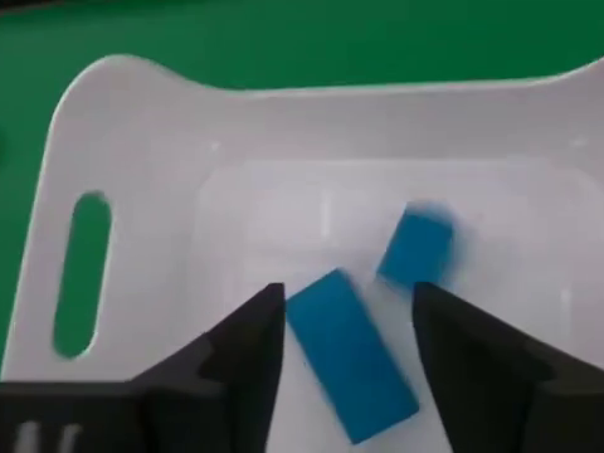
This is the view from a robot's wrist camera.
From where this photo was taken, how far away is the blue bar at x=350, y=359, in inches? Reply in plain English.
Along the camera's viewing axis, the blue bar at x=350, y=359 is 6.0 in out.
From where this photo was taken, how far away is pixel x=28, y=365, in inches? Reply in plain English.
Along the camera's viewing axis, pixel x=28, y=365 is 4.8 in out.
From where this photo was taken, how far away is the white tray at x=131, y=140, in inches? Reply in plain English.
Along the camera's viewing axis, the white tray at x=131, y=140 is 5.9 in out.
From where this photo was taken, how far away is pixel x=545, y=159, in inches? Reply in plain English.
Along the camera's viewing axis, pixel x=545, y=159 is 6.1 in out.
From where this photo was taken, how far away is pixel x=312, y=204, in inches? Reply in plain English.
Along the camera's viewing axis, pixel x=312, y=204 is 7.2 in out.
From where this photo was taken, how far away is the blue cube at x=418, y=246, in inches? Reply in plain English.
Along the camera's viewing axis, the blue cube at x=418, y=246 is 5.8 in out.
